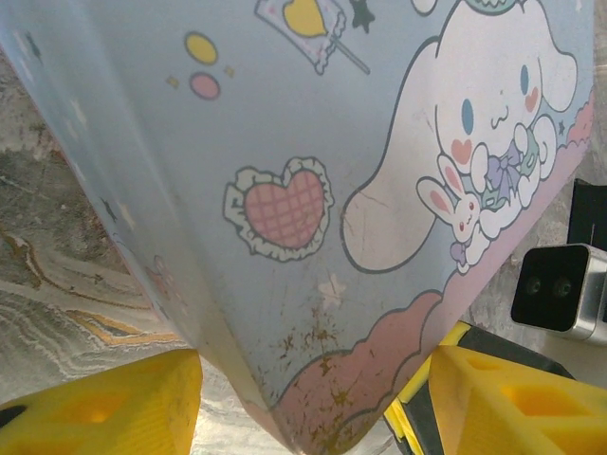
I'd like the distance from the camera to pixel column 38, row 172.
The distance from the camera to pixel column 38, row 172 comes out to 9.5 centimeters.

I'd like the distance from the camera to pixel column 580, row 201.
Relative to the camera, pixel column 580, row 201 sits at a depth of 38.7 centimeters.

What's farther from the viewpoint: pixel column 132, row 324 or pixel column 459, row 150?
Between pixel column 459, row 150 and pixel column 132, row 324, the one that lies farther from the camera is pixel column 132, row 324.

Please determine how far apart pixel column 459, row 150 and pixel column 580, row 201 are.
The real-world distance between pixel column 459, row 150 and pixel column 580, row 201 is approximately 39.4 centimeters.

